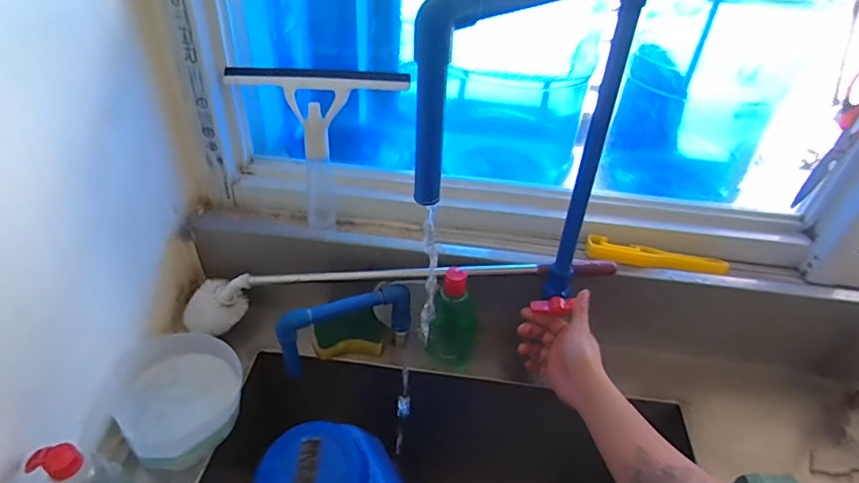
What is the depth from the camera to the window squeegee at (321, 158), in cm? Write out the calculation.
Edges: (222, 79), (410, 79)
Actual size parallel to the image plane ≈ 26.2 cm
Size in the image = 410 - 222 = 188 px
Focal length ≈ 510 px
Distance from the camera = focal length * actual size / size in the image = 510 * 26.2 / 188 = 71.1 cm
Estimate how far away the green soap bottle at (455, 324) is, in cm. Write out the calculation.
Edges: (463, 271), (447, 366)
Actual size parallel to the image plane ≈ 13.2 cm
Size in the image = sqrt((463 - 447)^2 + (366 - 271)^2) = 96 px
Distance from the camera = focal length * actual size / size in the image = 510 * 13.2 / 96 = 70.1 cm
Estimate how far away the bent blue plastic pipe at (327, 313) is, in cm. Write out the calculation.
Edges: (281, 350), (410, 297)
Actual size parallel to the image plane ≈ 19.0 cm
Size in the image = sqrt((410 - 281)^2 + (350 - 297)^2) = 139 px
Distance from the camera = focal length * actual size / size in the image = 510 * 19.0 / 139 = 69.7 cm
